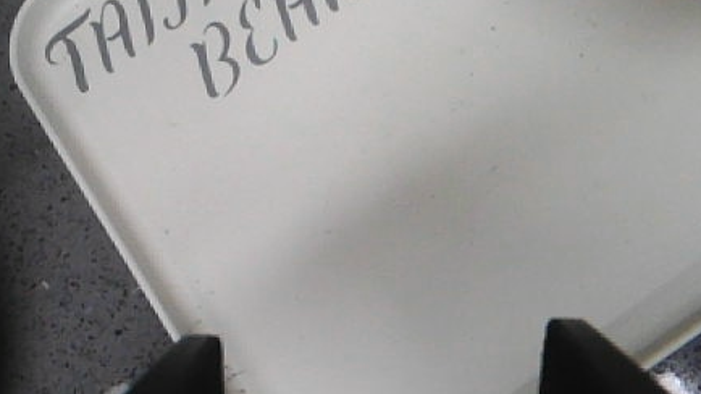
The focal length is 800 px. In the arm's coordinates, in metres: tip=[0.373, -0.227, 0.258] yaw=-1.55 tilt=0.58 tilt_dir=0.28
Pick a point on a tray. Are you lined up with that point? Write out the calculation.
Tray: at (401, 96)
Spot straight below the gripper: (445, 348)
Offset right in the image ≈ -0.017 m
Offset up in the image ≈ 0.096 m
Image right, in the arm's axes = (cos(yaw), sin(yaw)) = (cos(-1.55), sin(-1.55)) = (0.021, -1.000)
Image up, in the arm's axes = (-sin(yaw), cos(yaw)) = (1.000, 0.021)
Move = offset right · image right + offset up · image up = -0.017 · (0.021, -1.000) + 0.096 · (1.000, 0.021) = (0.096, 0.019) m
New position = tip + move = (0.373, -0.227) + (0.096, 0.019) = (0.469, -0.208) m
Length of the move = √(0.096² + 0.019²) = 0.098 m
Lined up (within 0.02 m)? 0.098 ≥ 0.02, so no
